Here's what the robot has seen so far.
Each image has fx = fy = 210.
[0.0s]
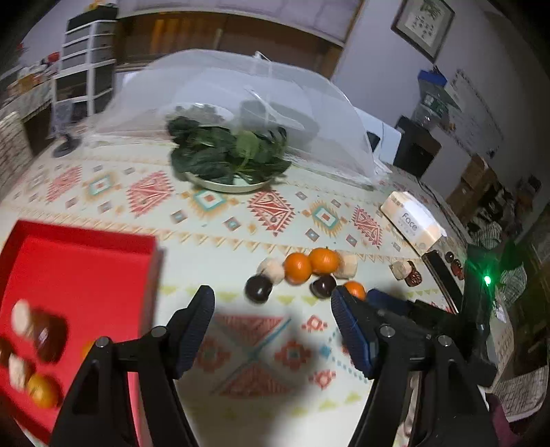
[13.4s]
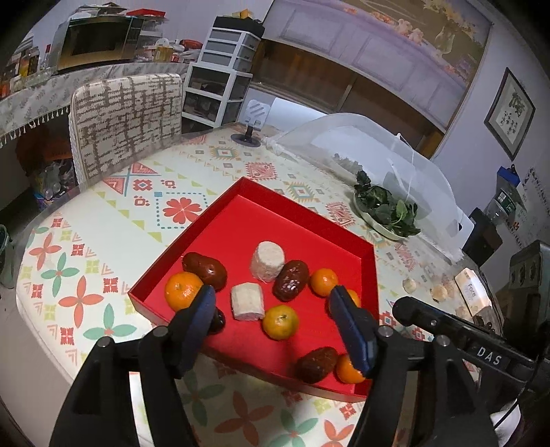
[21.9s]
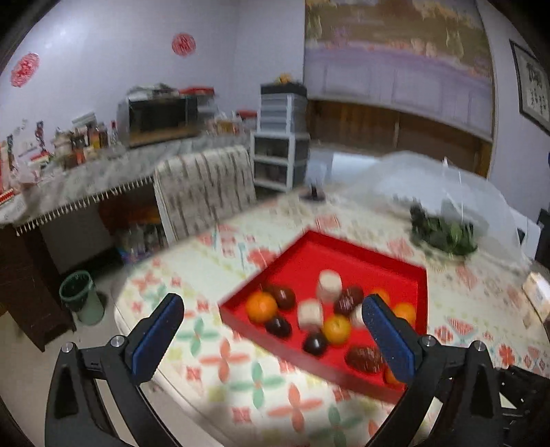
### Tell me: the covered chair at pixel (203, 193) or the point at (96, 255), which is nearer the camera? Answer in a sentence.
The covered chair at pixel (203, 193) is closer to the camera.

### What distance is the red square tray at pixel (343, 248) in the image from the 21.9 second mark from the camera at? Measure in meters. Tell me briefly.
Depth: 0.363 meters.

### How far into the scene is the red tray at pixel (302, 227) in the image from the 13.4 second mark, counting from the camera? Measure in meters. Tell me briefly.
0.326 meters.

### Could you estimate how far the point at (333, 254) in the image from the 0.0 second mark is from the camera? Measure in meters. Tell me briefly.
0.239 meters or so.

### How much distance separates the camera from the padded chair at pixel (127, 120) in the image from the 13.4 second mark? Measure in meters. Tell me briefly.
Depth: 0.399 meters.

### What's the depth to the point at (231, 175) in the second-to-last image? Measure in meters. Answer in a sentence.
I'd say 0.371 meters.

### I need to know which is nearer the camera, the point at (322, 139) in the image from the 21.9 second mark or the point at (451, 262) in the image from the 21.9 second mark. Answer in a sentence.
The point at (451, 262) in the image from the 21.9 second mark is closest.

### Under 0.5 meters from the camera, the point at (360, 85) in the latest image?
no

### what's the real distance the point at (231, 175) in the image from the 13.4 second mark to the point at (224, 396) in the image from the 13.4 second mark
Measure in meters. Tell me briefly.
Just about 0.340 meters.

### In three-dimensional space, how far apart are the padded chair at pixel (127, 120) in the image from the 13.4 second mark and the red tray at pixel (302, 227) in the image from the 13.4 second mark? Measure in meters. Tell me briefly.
Somewhere around 0.520 meters.

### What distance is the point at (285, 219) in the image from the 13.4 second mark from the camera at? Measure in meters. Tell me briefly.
Depth: 0.325 meters.

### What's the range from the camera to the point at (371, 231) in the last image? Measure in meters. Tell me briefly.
0.468 meters from the camera.

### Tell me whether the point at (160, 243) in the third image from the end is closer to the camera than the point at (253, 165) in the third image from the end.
yes

